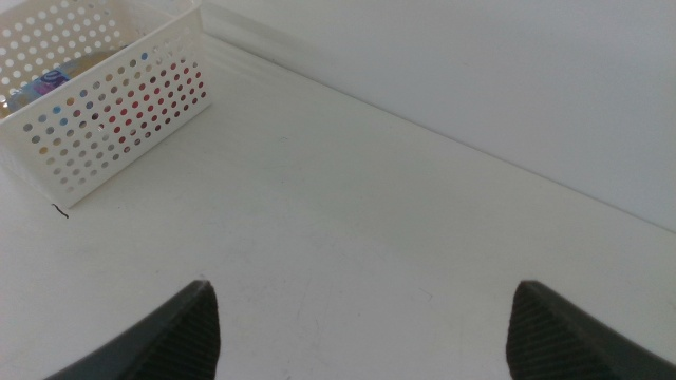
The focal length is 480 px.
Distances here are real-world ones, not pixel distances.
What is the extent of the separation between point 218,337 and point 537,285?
0.078 m

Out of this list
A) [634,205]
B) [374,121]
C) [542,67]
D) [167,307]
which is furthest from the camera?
[374,121]

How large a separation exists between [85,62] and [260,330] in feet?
1.391

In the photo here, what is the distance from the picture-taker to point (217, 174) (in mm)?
570

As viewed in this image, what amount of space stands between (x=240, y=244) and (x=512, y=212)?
30.2 centimetres

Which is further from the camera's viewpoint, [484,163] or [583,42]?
[484,163]

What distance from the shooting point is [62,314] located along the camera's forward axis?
1.510 feet

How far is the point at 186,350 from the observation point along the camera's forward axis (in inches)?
3.83

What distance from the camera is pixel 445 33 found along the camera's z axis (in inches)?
20.45

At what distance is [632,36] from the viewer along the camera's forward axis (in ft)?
1.347

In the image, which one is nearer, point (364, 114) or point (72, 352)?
point (72, 352)

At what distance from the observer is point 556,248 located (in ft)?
1.655

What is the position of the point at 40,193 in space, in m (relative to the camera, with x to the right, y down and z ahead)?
(-0.343, 0.006, 0.553)

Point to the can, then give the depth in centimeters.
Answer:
(132,121), 55.1 centimeters

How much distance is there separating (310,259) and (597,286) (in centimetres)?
28.8

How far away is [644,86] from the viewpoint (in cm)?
43.2

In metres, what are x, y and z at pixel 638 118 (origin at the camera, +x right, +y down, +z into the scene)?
(0.285, -0.067, 0.456)

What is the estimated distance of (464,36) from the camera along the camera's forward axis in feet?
1.665
